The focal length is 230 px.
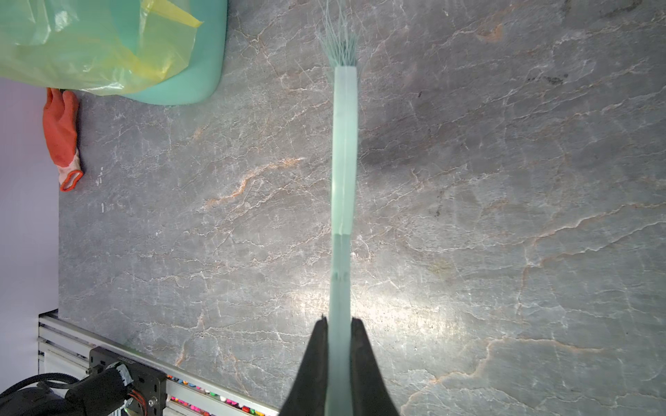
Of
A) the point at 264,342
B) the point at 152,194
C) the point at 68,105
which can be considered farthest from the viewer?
the point at 68,105

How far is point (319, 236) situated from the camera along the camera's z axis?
27.8cm

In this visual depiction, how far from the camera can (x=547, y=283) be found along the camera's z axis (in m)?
0.201

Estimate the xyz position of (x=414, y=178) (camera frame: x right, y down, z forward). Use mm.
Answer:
(80, -21, 240)

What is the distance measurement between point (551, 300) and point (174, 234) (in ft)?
1.553

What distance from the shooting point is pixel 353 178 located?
0.096m

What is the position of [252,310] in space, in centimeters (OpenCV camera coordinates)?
(-11.4, 13.9, 31.4)

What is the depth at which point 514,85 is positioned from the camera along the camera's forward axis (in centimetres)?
21.0

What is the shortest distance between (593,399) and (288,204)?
0.325m

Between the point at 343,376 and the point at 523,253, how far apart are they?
0.211 m

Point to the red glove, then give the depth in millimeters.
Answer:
[62, 132], 459 millimeters

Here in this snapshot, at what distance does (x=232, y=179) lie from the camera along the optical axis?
0.326 metres

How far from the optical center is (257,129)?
12.26 inches

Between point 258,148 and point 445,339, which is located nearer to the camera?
point 445,339

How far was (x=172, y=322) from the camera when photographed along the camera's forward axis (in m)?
0.372

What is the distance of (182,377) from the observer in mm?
364

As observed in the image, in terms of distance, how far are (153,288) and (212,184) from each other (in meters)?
0.207

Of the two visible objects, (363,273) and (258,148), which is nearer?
(363,273)
